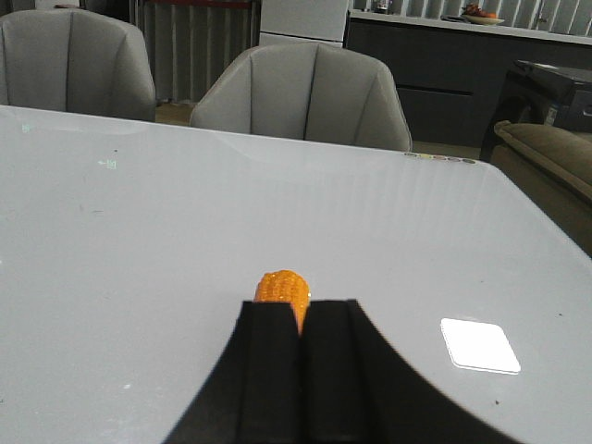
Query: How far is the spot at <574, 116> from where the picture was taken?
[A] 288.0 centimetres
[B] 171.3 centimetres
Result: [B]
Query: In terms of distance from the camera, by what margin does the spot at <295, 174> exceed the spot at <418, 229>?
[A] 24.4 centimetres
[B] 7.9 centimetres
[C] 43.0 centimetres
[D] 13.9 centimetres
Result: [D]
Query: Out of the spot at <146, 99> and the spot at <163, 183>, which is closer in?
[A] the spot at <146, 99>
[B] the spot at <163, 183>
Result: [B]
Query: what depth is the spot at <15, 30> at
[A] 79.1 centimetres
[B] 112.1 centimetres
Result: [B]
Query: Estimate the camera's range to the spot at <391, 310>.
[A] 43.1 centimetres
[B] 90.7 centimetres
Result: [A]
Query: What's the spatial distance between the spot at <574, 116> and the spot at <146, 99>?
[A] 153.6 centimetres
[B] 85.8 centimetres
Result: [A]
